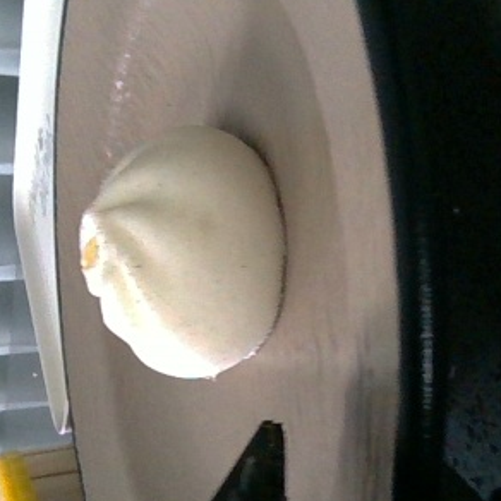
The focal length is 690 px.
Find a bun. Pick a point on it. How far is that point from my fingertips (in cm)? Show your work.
Where the fingertips would meet: pixel (314, 439), depth ≈ 10.0 cm
Bun: pixel (184, 254), depth ≈ 13.7 cm
Ahead = object depth - fingertip depth = 13.7 - 10.0 = 3.7 cm
Right of the fingertips ≈ -2.3 cm
Down from the fingertips ≈ -2.9 cm
Total distance = √(ahead² + right² + down²) = √(3.7² + (-2.3)² + (-2.9)²) = 5.2 cm
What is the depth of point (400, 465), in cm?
6.7
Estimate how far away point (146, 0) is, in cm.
18.9
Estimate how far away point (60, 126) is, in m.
0.25
